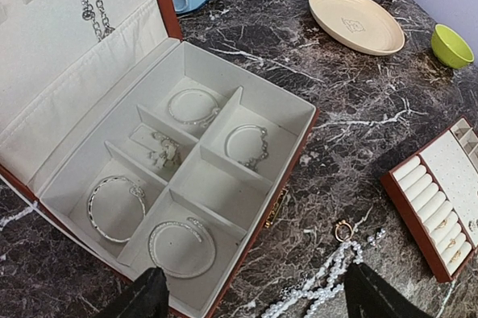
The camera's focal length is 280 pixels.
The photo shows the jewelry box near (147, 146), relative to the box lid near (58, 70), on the right.
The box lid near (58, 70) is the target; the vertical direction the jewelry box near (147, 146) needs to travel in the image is up.
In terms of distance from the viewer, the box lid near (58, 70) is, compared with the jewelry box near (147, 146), closer.
